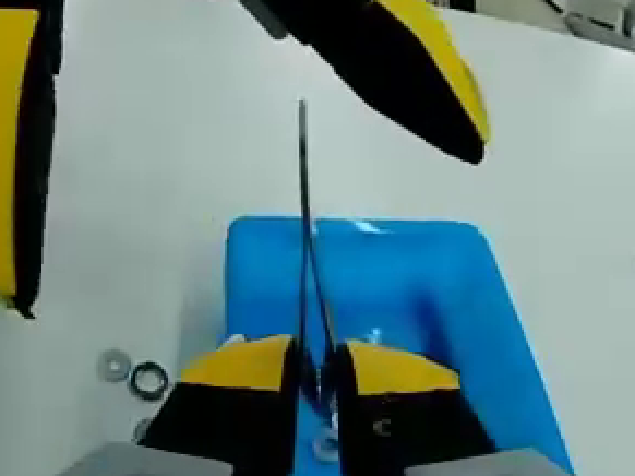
Determine whether the point at (544, 223) is positioned at a distance of less than 13 cm from the camera. True or false?
Answer:
false
which is deeper the point at (513, 394) or the point at (629, 263)
Answer:
point at (629, 263)
The point at (579, 206) and the point at (546, 402): which of them is farther from the lens?
Answer:
point at (579, 206)
In this picture, how far from the camera is the point at (579, 182), in centimeters? Roughly is fine. Digits only.
Answer:
35
is the point at (474, 16) closer than 96 cm to the camera
True or false?
Answer:
true
Straight-line distance, the point at (474, 16) to the point at (513, 394), in centimeters? Roughly is fine. Digits only.
Answer:
58
